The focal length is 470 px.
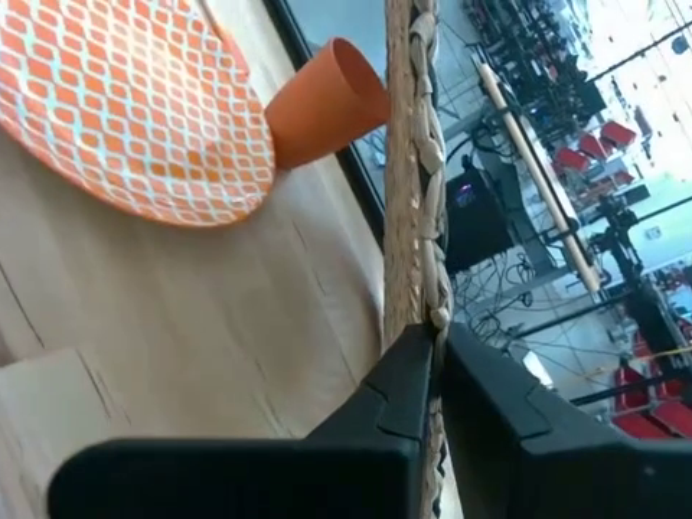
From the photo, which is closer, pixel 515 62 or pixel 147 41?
pixel 147 41

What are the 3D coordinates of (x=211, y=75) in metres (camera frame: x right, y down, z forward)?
(-0.111, -0.152, 0.397)

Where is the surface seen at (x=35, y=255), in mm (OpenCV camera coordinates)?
(-144, -2, 230)

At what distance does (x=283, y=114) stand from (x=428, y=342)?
0.34 m

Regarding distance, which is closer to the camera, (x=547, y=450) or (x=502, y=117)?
(x=547, y=450)

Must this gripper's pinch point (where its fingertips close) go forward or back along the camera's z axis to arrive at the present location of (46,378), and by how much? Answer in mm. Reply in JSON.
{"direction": "forward", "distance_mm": 106}

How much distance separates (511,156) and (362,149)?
2.32 m

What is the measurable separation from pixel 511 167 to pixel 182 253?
8.580ft

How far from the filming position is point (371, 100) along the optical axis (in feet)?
1.28

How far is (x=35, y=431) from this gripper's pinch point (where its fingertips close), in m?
0.18

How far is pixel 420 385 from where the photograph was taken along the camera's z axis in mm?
71

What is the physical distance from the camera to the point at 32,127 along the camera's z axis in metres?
0.25

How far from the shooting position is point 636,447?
0.108 ft

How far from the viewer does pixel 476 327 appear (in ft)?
8.88

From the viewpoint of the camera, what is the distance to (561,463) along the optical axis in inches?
1.75

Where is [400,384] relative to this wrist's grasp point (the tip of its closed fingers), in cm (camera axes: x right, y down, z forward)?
(-1.2, 0.0, -3.6)

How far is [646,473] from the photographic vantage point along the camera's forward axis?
0.03m

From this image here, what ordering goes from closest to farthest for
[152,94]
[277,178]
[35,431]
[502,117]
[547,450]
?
[547,450]
[35,431]
[152,94]
[277,178]
[502,117]

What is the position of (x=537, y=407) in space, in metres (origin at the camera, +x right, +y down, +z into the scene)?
(0.027, 0.021, 0.063)

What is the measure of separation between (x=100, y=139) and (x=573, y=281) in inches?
105.38

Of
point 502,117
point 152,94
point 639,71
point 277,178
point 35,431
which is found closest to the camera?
point 35,431

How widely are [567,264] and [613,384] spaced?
103.1cm

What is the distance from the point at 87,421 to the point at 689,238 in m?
3.31

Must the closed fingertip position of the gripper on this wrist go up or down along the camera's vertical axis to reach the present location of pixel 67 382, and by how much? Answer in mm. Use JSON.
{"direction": "down", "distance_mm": 36}

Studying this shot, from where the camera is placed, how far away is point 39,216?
0.783 feet

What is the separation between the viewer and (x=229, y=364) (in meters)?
0.29

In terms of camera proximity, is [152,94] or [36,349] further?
[152,94]
